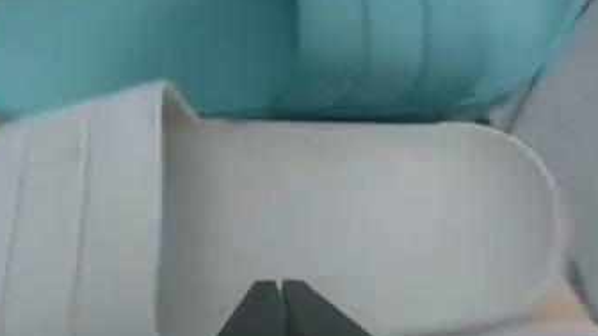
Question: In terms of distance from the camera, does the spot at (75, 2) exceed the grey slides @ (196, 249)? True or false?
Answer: true

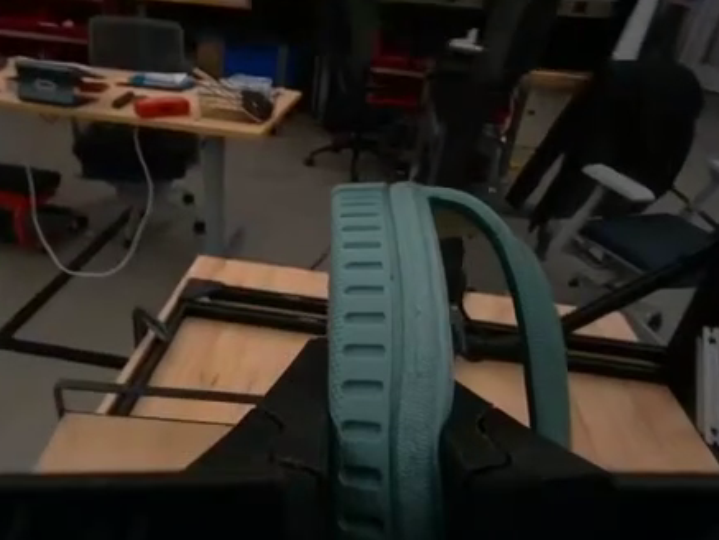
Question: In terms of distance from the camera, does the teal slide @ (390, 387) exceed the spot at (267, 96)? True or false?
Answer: false

